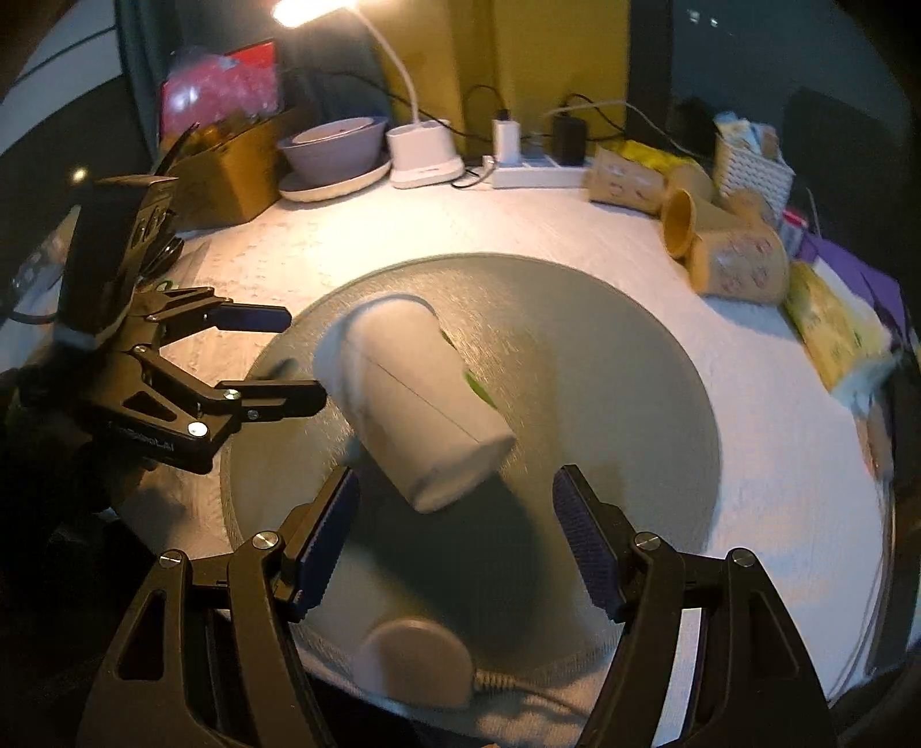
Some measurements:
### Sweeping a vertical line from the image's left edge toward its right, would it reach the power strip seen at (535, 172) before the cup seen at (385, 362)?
no

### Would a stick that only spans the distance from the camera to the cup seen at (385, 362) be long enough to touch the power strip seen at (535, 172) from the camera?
no

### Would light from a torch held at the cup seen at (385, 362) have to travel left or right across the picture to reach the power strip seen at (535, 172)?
right

